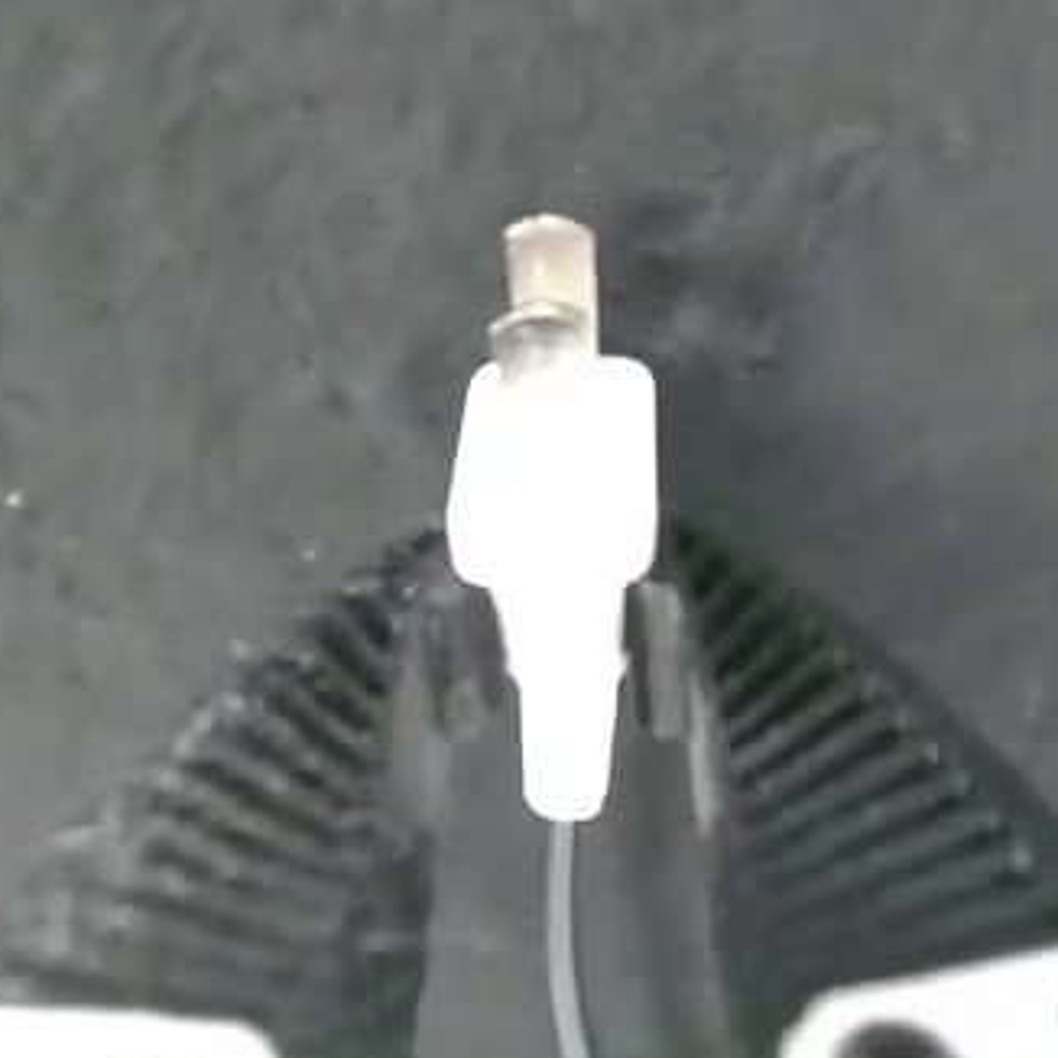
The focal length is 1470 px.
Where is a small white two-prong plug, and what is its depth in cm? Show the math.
Location: (556, 485)
Edges: (446, 517), (657, 517)
Span in pixels = 657 - 446 = 211 px
Real span ~ 1.6 cm
Depth = focal length * real span / span in pixels = 1470 * 1.6 / 211 = 11.1 cm
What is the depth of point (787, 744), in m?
0.099
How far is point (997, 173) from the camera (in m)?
0.119
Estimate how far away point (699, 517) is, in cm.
13.3
